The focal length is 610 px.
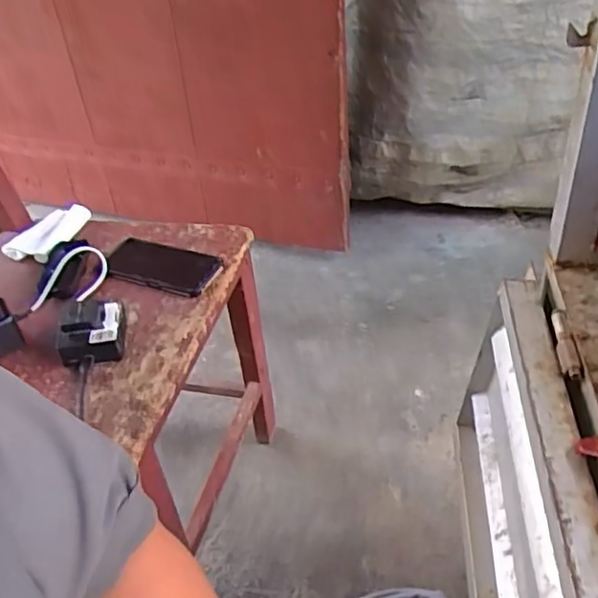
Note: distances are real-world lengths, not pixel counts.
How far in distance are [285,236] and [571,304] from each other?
4.220 ft

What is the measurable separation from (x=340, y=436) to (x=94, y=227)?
0.646m

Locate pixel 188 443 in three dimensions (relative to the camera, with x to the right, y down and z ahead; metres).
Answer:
(-0.231, 0.300, 1.282)

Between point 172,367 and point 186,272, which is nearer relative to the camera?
point 172,367

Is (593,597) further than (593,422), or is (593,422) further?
(593,422)

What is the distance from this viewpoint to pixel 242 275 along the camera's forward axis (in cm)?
101.2

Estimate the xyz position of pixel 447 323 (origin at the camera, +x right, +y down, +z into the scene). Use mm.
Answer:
(377, 63, 1556)

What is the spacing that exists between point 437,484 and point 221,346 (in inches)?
26.78

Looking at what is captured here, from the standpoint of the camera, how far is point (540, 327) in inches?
25.91

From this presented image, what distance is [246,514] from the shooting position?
3.728 feet

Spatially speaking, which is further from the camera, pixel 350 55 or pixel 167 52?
pixel 350 55

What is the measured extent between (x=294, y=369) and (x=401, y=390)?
0.255m

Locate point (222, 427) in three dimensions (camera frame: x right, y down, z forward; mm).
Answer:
(-163, 273, 1313)

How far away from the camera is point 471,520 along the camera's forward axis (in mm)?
817

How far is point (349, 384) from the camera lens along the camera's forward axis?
4.656 feet

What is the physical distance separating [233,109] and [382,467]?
3.452 ft

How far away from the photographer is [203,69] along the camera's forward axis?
5.361ft

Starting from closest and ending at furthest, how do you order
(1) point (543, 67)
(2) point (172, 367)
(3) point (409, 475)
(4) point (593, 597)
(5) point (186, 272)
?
1. (4) point (593, 597)
2. (2) point (172, 367)
3. (5) point (186, 272)
4. (3) point (409, 475)
5. (1) point (543, 67)

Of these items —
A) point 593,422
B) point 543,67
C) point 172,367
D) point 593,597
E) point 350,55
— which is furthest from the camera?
point 350,55

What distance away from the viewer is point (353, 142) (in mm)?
1862

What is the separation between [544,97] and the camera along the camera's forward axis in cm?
171.9

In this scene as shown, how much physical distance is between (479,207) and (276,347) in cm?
98.8

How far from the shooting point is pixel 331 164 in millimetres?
1688
